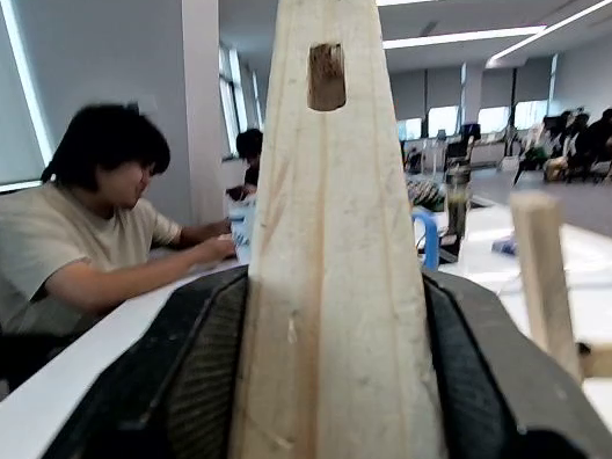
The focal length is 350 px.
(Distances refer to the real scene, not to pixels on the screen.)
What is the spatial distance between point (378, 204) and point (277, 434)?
0.182 feet

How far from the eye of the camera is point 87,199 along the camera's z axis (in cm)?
97.0

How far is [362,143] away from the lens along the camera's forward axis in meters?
0.097

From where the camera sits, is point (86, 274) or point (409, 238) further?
point (86, 274)

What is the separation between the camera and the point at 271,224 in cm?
9.1

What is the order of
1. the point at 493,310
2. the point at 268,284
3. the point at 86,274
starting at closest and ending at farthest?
the point at 493,310
the point at 268,284
the point at 86,274

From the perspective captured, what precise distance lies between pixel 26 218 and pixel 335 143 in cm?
99.6

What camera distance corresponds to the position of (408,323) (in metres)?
0.070

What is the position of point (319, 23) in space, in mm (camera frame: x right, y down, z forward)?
(5, -68, 121)

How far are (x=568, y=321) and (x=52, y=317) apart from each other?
106.7 centimetres

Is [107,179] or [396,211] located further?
[107,179]

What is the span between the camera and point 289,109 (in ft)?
0.344

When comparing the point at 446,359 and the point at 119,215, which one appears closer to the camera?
the point at 446,359

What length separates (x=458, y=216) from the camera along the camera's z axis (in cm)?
94.0

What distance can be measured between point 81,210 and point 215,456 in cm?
106.0

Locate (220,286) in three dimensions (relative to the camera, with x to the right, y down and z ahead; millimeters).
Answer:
(-17, 12, 73)

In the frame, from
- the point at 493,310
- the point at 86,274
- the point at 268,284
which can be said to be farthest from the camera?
the point at 86,274

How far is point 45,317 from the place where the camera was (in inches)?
35.62

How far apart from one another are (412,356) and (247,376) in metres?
0.034

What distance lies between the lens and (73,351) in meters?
0.596

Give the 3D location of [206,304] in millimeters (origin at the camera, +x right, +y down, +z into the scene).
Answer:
(-19, 14, 67)

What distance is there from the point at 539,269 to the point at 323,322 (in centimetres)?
14.6

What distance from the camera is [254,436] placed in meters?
0.065
